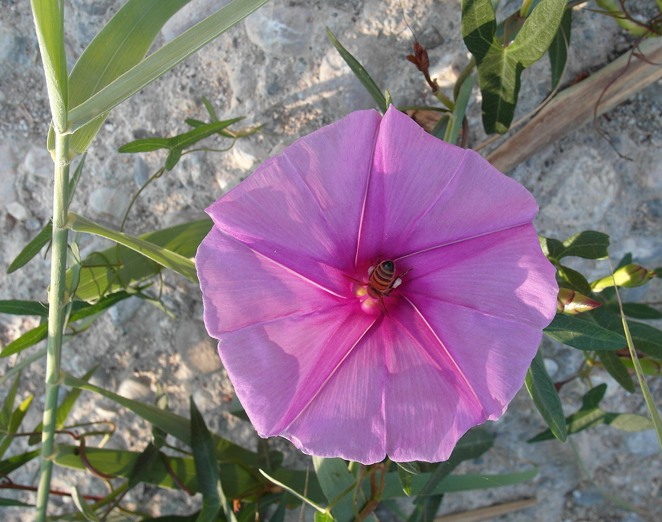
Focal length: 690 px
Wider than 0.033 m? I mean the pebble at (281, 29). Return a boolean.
false
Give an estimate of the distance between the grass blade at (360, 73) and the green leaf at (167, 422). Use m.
0.113
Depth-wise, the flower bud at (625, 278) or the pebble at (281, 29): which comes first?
flower bud
